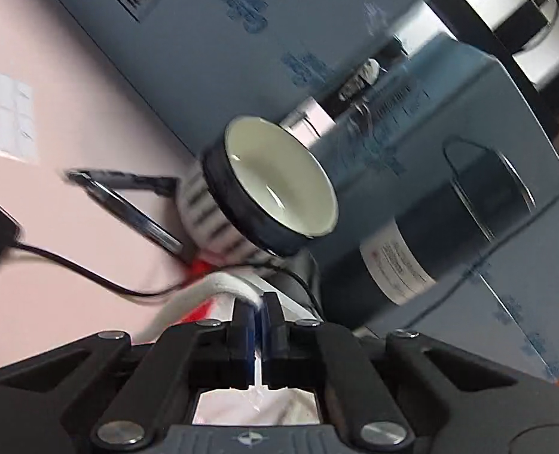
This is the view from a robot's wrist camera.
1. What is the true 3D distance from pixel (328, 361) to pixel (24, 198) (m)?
0.224
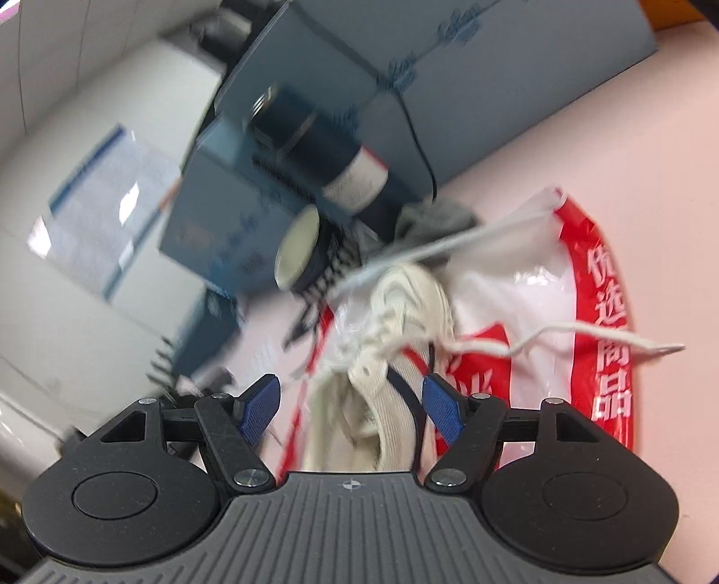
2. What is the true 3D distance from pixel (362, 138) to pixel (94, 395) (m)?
2.058
